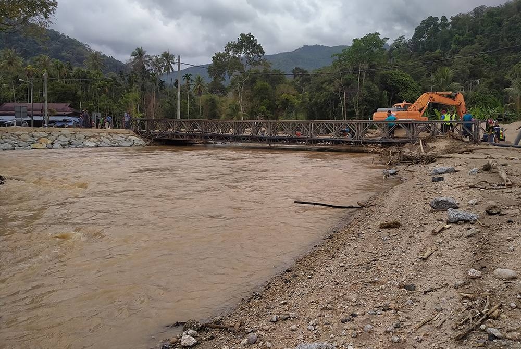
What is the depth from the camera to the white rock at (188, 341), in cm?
317.4
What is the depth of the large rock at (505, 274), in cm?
322.9
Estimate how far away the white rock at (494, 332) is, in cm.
248.2
